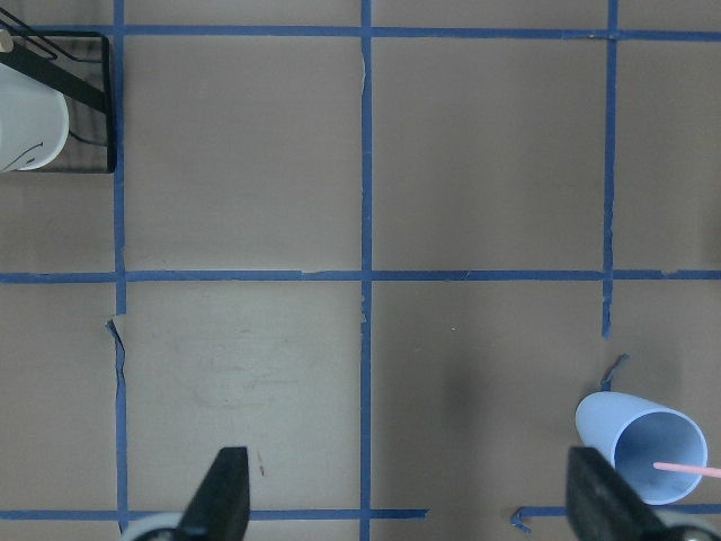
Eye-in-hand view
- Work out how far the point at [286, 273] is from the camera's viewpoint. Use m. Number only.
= 0.52
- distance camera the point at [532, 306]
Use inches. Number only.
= 21
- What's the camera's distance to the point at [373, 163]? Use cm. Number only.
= 51
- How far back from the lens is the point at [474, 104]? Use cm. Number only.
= 51
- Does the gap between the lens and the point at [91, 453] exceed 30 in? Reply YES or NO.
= NO.
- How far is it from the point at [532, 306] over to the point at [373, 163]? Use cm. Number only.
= 21
